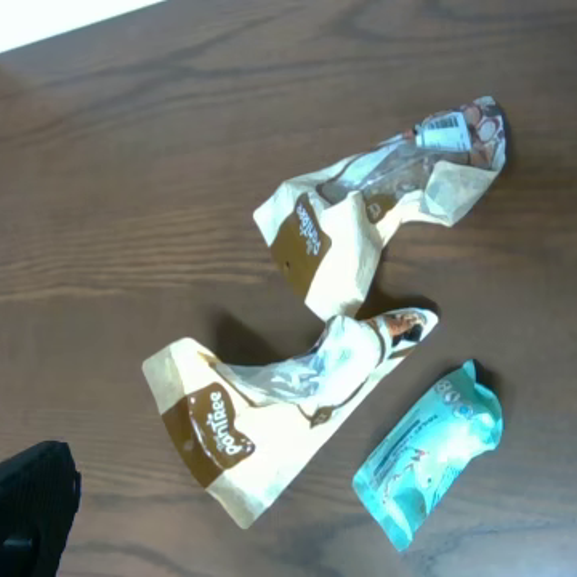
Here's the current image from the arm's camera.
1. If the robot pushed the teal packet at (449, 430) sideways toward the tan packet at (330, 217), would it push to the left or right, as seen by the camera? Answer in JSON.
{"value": "left"}
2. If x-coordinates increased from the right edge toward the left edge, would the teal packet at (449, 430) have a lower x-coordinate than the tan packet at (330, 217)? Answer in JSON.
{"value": "yes"}
